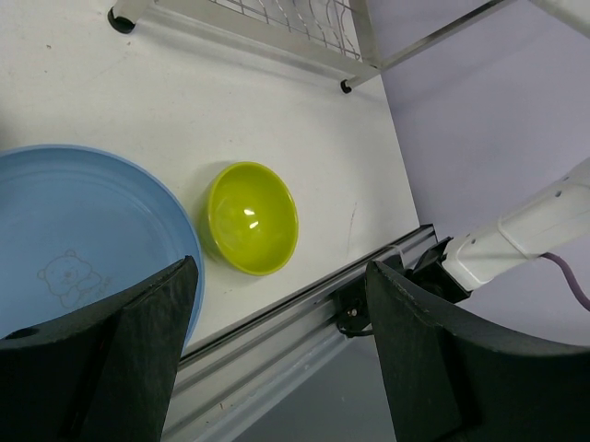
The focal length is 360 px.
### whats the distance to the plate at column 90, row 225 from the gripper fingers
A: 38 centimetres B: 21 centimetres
B

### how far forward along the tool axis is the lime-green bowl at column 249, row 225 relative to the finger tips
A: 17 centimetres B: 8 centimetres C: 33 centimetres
A

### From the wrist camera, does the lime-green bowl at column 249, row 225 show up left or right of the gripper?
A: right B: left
B

